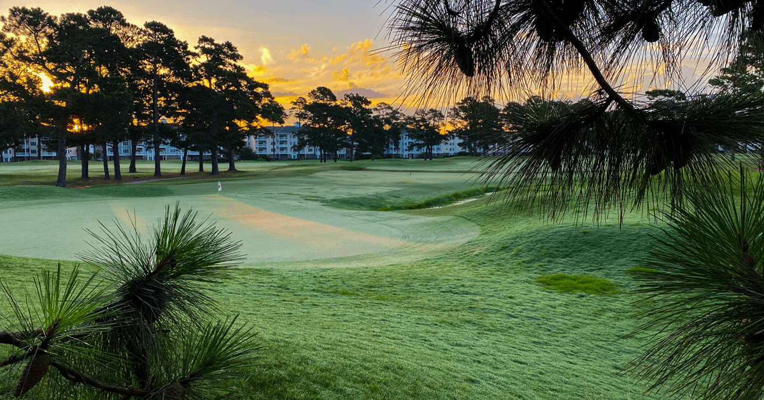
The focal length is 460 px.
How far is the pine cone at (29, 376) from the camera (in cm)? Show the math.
Edge pixels: (48, 354), (15, 396)
Physical size ≈ 12.4 cm
Size in pixels = √((48 - 15)² + (396 - 354)²) = 53 px
Distance from the camera = focal length × physical size / size in pixels = 460 × 12.4 / 53 = 107.6 cm
